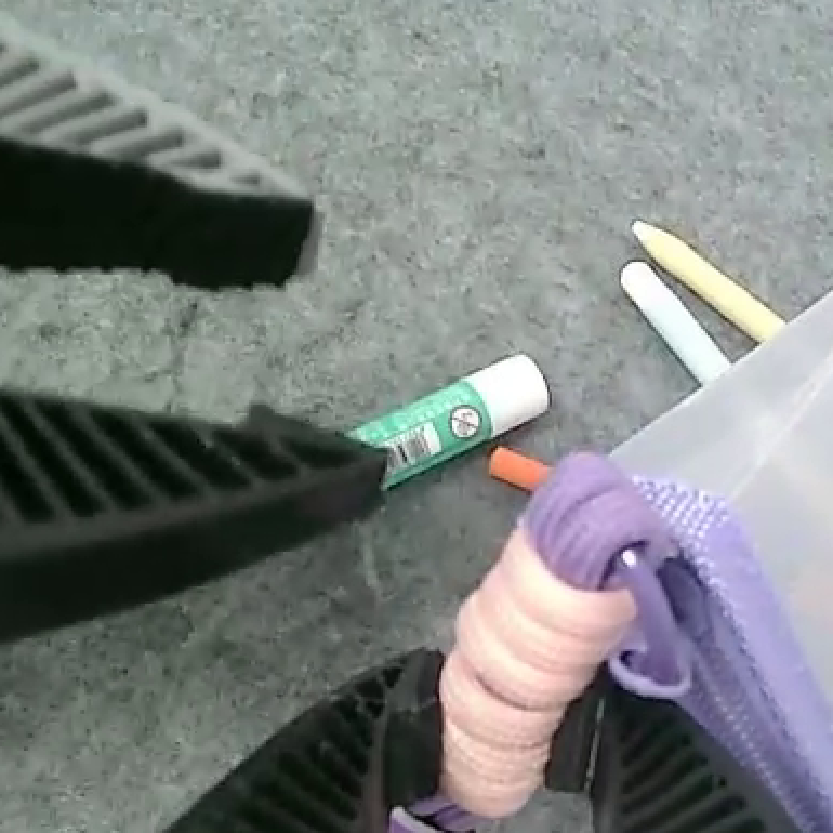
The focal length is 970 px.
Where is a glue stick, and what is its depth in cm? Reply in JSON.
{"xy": [487, 403], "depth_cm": 29.1}
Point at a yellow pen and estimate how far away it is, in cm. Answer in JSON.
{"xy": [738, 306], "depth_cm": 34.0}
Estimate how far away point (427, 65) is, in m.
0.35
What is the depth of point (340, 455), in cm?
11.5
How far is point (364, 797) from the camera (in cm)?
10.2
